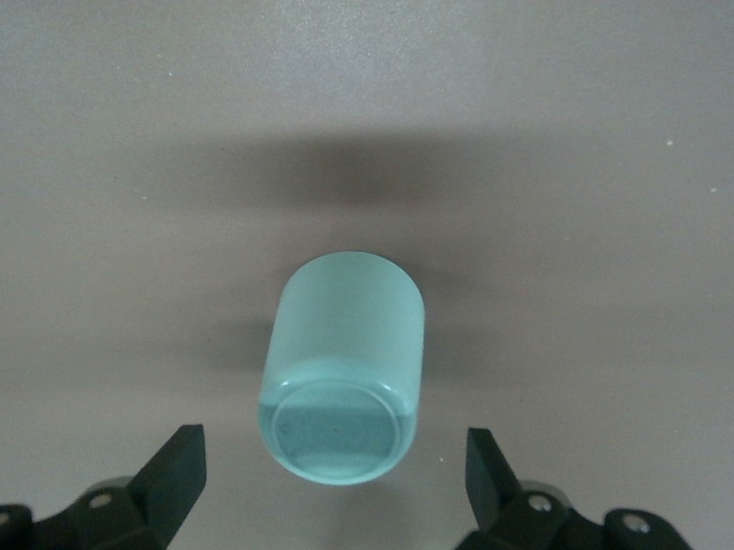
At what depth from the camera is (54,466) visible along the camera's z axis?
0.893 ft

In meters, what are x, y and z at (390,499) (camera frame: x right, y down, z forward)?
(0.013, 0.140, 0.277)

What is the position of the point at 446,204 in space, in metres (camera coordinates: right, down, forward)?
(0.035, -0.033, 0.205)

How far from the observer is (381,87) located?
18.7 centimetres

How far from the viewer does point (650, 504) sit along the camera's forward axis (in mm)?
275

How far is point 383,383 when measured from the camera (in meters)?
0.146

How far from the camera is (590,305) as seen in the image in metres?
0.223

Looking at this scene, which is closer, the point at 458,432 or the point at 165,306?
the point at 165,306

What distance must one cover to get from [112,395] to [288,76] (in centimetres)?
20.0

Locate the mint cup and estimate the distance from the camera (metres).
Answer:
(345, 372), 0.145 metres

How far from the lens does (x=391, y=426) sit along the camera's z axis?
150 mm

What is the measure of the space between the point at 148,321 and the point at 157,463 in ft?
0.413

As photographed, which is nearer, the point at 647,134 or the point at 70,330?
the point at 647,134

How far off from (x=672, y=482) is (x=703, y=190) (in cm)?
18.1

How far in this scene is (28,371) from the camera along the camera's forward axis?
0.246m

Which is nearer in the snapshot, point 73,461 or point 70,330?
point 70,330

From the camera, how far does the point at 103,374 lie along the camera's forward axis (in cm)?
24.5

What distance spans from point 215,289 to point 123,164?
0.071 m
